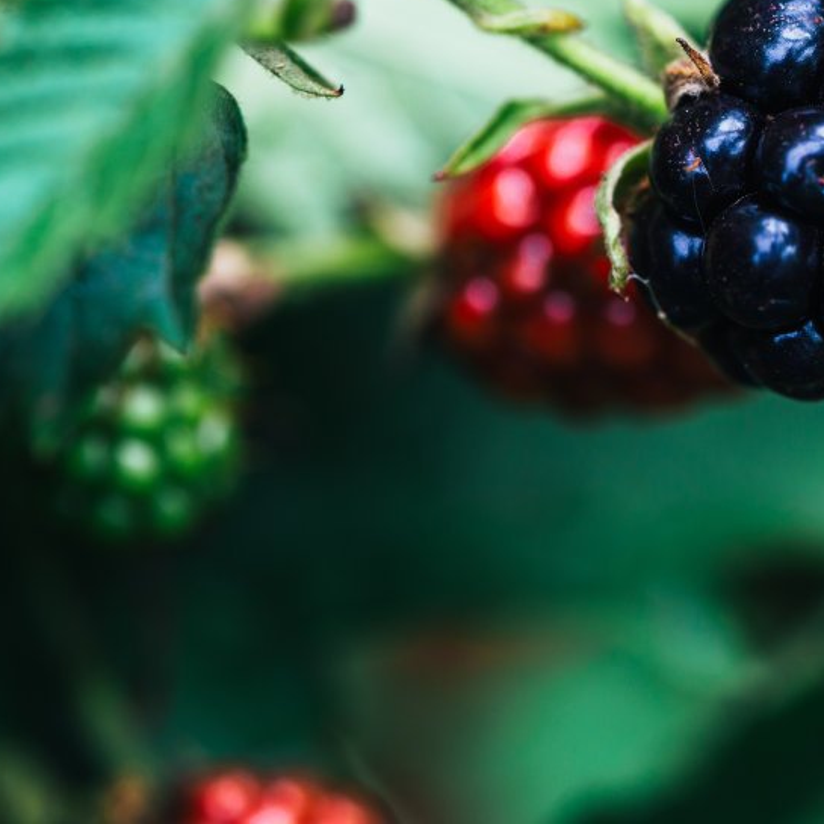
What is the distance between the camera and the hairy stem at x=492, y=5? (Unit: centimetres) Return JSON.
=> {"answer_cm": 12.2}
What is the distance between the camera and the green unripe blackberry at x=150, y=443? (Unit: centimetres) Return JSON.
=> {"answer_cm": 16.2}
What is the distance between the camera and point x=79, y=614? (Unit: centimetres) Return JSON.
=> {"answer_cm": 17.4}
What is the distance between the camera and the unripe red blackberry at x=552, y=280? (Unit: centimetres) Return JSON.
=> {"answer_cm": 15.9}
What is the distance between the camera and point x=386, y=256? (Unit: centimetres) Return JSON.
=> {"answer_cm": 17.3}
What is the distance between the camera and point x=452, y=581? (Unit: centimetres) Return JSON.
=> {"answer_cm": 19.6}
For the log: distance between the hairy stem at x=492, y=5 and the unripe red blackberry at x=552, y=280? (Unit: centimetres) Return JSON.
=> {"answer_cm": 4.0}
